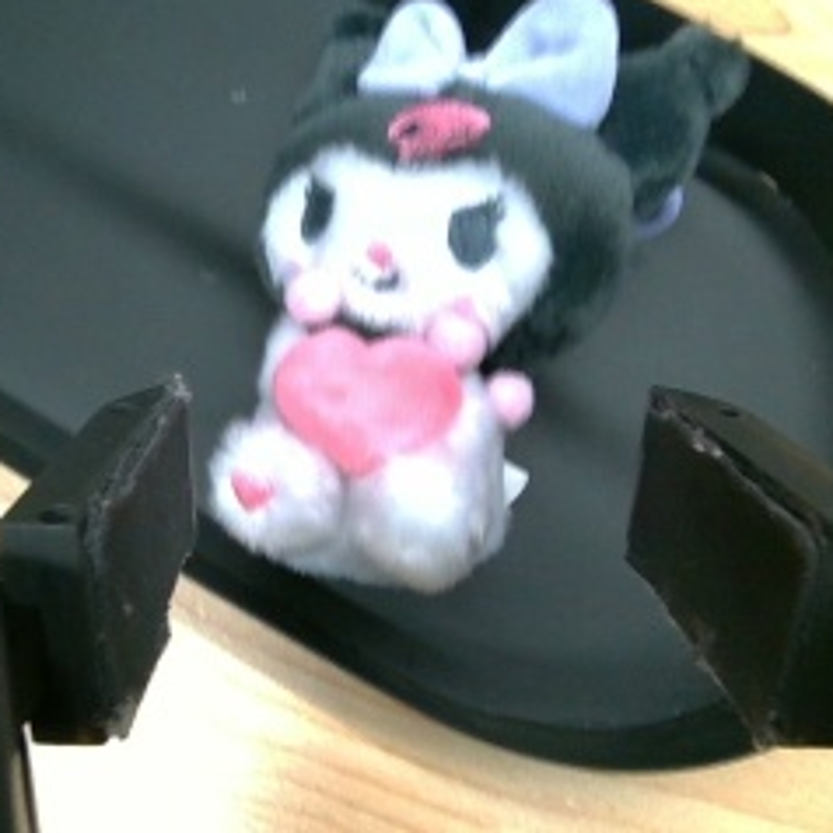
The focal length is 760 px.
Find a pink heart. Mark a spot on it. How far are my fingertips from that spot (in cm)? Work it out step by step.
Where the fingertips would meet: at (412, 457), depth ≈ 11.2 cm
Pink heart: at (365, 397), depth ≈ 12.5 cm
Ahead = object depth − fingertip depth = 12.5 − 11.2 = 1.3 cm
Right of the fingertips ≈ -0.7 cm
Down from the fingertips ≈ -0.9 cm
Straight-line distance = √(ahead² + right² + down²) = √(1.3² + (-0.7)² + (-0.9)²) = 1.7 cm
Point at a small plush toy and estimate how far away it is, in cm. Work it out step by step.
Location: (481, 173)
Edges: (273, 185), (572, 338)
Size in the image = √((572 − 273)² + (338 − 185)²) = 336 px
Actual size ≈ 6.4 cm
Distance = focal length × actual size / size in the image = 760 × 6.4 / 336 = 14.5 cm
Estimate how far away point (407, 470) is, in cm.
12.1
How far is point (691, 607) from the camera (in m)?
0.089
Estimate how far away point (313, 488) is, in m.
0.127
